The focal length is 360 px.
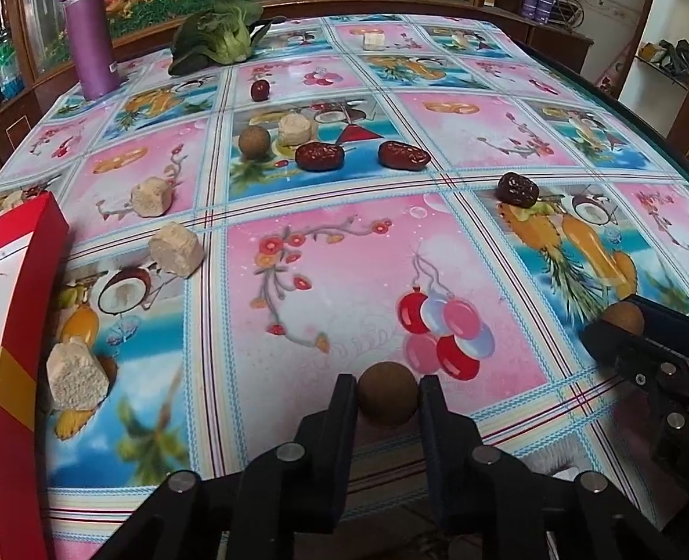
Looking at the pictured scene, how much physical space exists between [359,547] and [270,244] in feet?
0.451

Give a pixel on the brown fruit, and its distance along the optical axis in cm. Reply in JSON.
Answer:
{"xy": [624, 318], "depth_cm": 12.3}

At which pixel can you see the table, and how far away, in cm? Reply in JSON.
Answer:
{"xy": [330, 275], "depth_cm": 16.1}

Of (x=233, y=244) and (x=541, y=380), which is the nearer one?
(x=541, y=380)

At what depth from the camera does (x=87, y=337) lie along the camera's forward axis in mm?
140

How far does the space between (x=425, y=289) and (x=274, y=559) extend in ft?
0.420

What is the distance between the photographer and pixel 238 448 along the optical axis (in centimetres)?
11.1

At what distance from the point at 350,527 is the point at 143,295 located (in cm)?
13.7

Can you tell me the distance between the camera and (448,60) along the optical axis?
0.393 metres

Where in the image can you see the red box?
(22, 379)

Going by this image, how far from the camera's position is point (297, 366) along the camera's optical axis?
0.133 meters

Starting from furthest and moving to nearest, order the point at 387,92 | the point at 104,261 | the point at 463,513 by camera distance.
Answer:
the point at 387,92, the point at 104,261, the point at 463,513

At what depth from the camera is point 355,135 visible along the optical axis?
0.798 feet

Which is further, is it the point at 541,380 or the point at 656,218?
the point at 656,218

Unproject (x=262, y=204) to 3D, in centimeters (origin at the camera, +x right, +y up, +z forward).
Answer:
(-4.7, 4.3, 19.5)

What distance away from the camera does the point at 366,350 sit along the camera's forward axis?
137mm

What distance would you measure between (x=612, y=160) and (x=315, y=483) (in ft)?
1.152

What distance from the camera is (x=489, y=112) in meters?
0.282

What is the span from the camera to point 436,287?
0.156 meters

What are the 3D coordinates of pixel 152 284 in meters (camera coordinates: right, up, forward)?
(-0.096, -0.001, 0.159)
